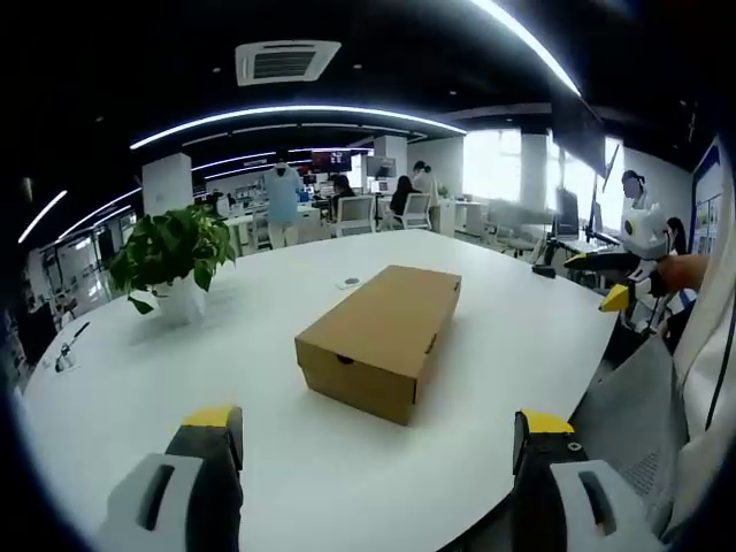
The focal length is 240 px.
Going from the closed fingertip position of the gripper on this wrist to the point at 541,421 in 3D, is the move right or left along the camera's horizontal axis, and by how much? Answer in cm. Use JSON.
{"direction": "right", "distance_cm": 7.4}

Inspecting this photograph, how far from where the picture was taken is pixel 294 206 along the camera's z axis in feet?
8.360

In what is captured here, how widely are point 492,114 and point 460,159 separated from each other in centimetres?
152.2

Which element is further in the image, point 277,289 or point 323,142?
point 323,142

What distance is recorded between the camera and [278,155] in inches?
88.62

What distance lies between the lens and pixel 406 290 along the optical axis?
40.1 cm

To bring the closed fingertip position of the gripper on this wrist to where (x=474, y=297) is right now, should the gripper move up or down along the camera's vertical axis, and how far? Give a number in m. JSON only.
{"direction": "up", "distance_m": 0.059}

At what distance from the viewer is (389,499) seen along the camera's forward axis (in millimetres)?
183

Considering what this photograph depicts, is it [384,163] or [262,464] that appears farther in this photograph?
[384,163]

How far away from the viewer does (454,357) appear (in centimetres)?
38.5

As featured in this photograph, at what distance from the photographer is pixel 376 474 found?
0.211 m

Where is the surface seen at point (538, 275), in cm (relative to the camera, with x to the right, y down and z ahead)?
(57.4, -9.1, 73.6)

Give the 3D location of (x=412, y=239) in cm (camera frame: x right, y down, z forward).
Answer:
(15.8, -29.3, 113.9)

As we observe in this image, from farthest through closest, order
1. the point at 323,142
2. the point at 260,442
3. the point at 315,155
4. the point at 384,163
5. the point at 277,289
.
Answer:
the point at 323,142 → the point at 384,163 → the point at 315,155 → the point at 277,289 → the point at 260,442

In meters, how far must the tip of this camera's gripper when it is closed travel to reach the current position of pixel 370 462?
0.164

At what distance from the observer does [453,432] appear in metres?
0.255

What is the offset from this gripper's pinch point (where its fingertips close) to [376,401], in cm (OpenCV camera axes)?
(-0.1, 6.9, 14.4)

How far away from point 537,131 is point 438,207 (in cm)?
275.8

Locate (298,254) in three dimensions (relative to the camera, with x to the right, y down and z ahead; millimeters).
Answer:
(-335, -190, 952)

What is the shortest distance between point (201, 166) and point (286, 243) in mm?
4518

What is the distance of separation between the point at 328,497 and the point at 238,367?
0.273 metres

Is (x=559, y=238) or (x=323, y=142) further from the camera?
(x=323, y=142)

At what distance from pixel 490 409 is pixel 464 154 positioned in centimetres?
574.6

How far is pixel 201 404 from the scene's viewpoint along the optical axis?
0.274 m

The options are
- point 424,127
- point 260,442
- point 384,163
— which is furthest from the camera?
point 424,127

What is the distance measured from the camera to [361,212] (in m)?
2.701

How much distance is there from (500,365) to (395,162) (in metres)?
3.942
